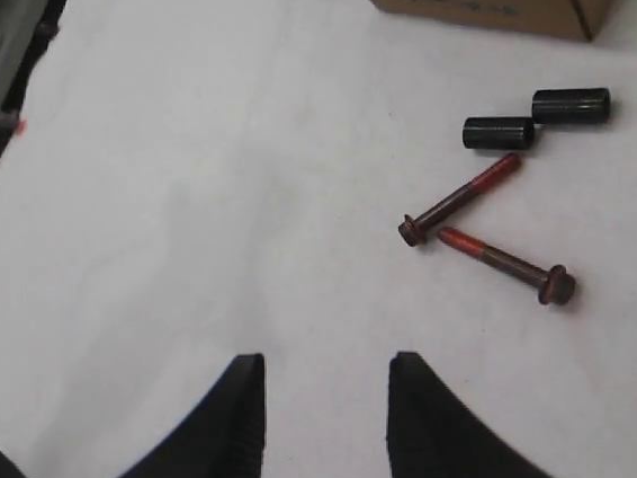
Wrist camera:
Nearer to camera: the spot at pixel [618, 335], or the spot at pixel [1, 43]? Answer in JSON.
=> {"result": "spot at pixel [618, 335]"}
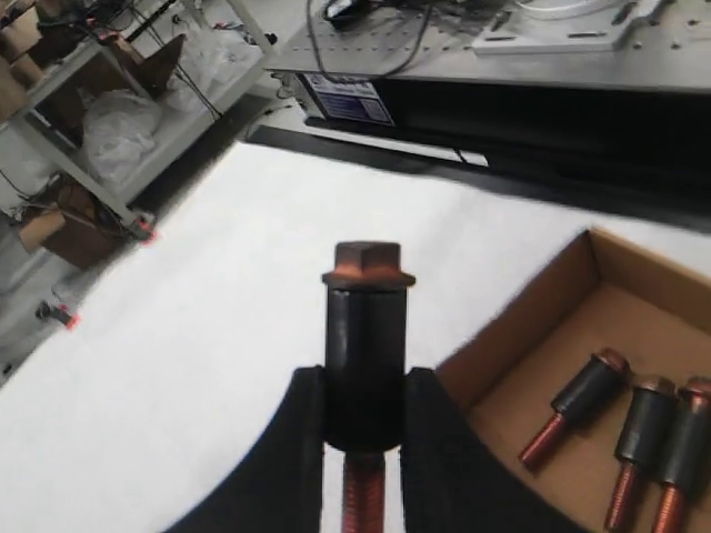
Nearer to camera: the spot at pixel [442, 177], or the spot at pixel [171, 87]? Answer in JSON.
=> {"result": "spot at pixel [442, 177]"}
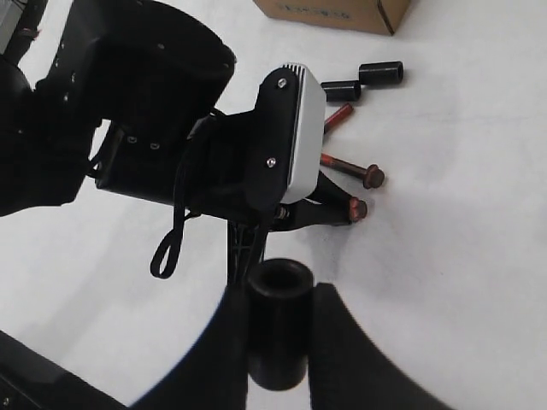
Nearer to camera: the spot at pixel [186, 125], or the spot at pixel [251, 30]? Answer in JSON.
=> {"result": "spot at pixel [186, 125]"}
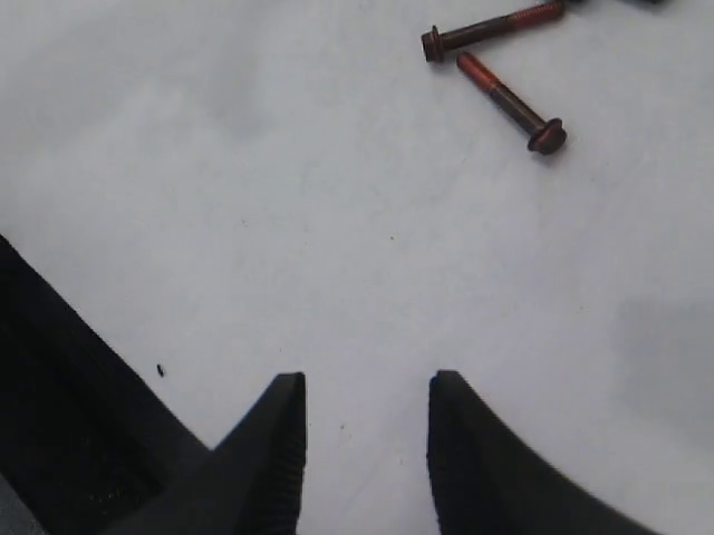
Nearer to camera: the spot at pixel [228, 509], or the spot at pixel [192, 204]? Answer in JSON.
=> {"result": "spot at pixel [228, 509]"}
